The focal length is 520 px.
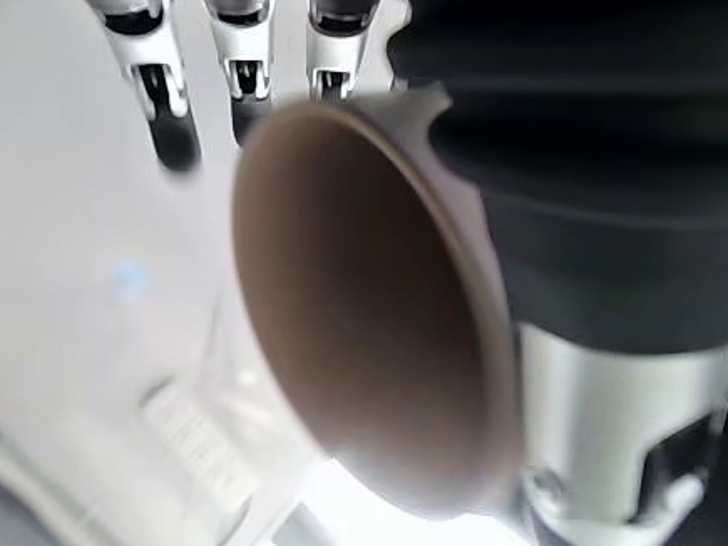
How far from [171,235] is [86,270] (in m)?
0.13

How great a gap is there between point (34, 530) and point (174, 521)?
311 mm

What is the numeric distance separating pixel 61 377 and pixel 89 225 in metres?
0.21

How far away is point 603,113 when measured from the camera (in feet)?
0.18

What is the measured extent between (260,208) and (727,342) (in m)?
0.10

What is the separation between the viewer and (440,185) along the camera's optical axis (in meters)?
0.08

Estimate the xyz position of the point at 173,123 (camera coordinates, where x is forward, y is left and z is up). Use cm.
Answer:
(13.9, 5.4, 4.2)

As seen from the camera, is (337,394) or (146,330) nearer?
(337,394)

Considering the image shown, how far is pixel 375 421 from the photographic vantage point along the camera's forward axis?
145 millimetres

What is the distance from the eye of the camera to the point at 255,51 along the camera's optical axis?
0.12 meters

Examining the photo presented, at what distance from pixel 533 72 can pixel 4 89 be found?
82.1 centimetres

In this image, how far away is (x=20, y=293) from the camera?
0.66m

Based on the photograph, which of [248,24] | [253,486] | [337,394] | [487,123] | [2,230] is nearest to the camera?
[487,123]

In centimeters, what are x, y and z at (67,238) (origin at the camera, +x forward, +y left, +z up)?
(69.3, 41.5, 4.8)

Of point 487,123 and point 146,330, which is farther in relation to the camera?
point 146,330

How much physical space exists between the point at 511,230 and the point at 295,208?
84mm

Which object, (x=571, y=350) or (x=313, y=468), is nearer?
(x=571, y=350)

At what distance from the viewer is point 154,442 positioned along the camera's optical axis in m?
0.74

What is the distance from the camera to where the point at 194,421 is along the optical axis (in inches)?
29.72

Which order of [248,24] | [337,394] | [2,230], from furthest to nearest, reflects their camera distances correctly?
[2,230]
[337,394]
[248,24]

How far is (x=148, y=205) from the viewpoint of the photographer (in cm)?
75.4

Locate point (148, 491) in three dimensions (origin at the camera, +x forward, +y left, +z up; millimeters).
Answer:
(734, 312, -312)

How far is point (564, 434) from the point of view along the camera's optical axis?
0.08 m
